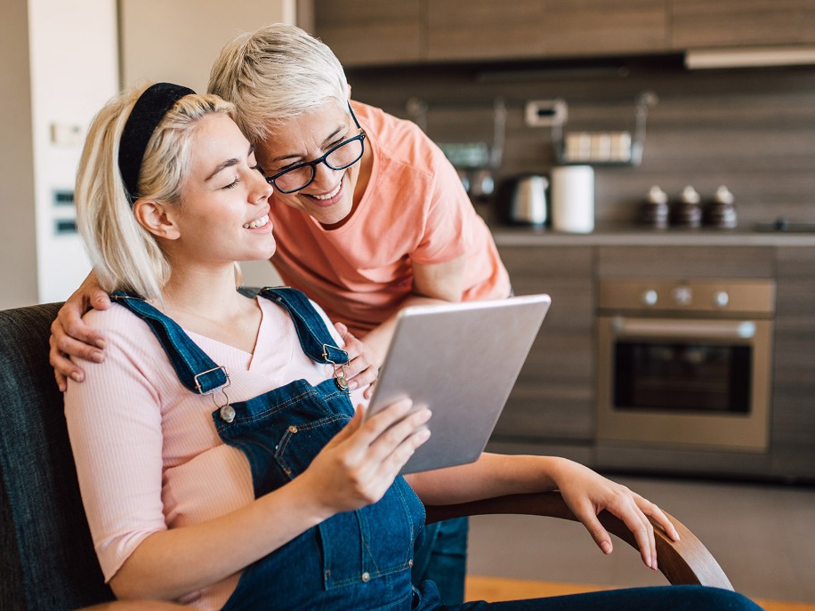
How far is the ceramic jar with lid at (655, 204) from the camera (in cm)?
388.1
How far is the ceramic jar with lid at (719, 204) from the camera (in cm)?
380.5
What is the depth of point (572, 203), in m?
3.848
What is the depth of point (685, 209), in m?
3.832
